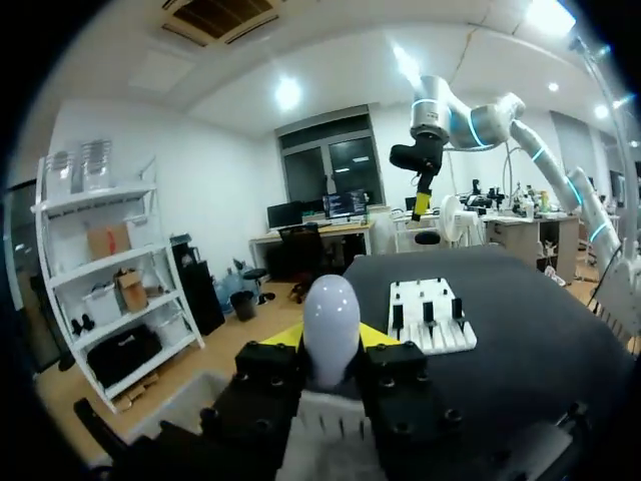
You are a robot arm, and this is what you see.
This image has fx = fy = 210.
The span of the earbud case at (332,312) from edge to edge is 2.4 cm.
By my estimate, the earbud case at (332,312) is 8.4 cm from the camera.
